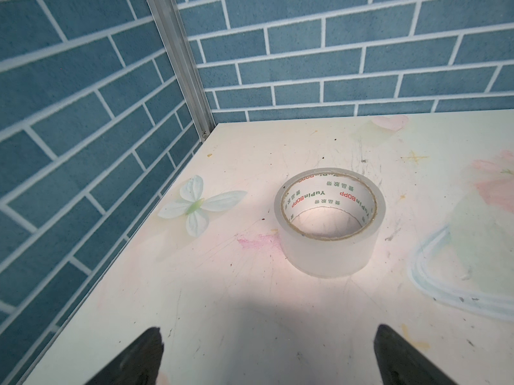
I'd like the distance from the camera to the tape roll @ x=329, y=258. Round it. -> 17 cm
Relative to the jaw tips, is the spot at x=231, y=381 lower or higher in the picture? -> lower
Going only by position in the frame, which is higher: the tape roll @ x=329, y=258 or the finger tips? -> the tape roll @ x=329, y=258
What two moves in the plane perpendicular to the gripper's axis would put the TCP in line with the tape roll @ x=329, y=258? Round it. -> 5 cm to the right; 2 cm down
